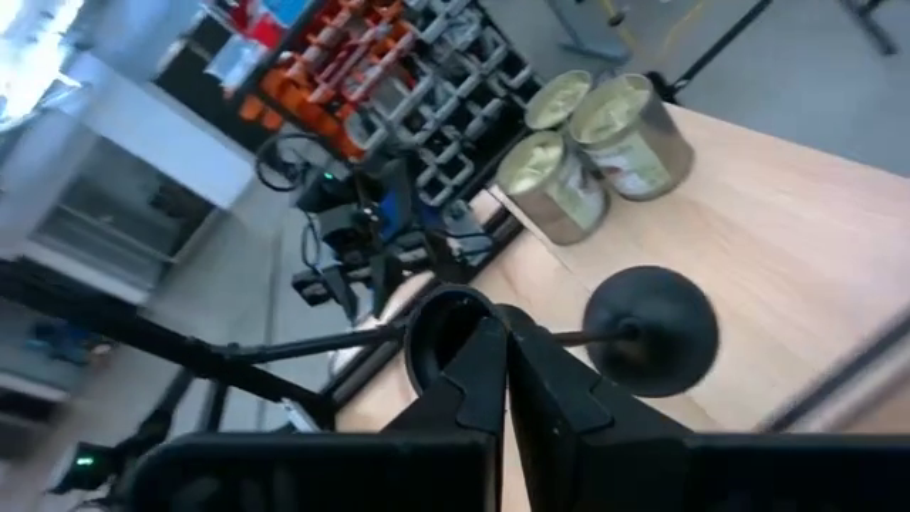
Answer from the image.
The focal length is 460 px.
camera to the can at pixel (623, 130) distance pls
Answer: Its depth is about 14.9 in.
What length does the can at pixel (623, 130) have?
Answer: Best guess, 4.5 in.
